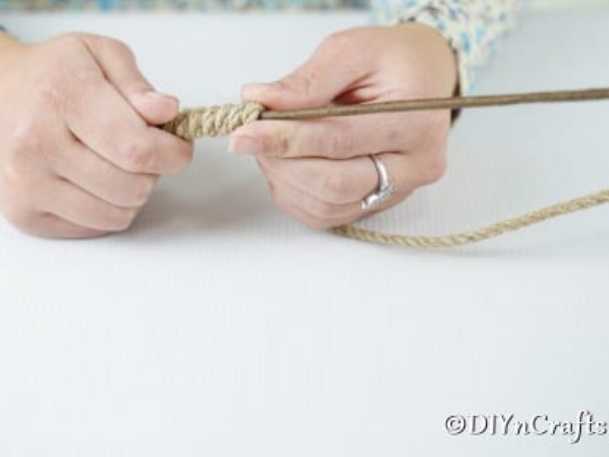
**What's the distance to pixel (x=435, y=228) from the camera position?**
Depth: 68.3 centimeters.

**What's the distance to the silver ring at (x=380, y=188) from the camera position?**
Depth: 66.1 centimeters.

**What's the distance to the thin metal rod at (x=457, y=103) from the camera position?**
Depth: 61.2 centimeters.

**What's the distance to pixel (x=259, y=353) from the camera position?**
Depth: 61.8 centimeters.

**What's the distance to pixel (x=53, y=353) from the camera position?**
Depth: 62.0 centimeters.

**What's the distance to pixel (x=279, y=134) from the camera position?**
Depth: 63.0 centimeters.

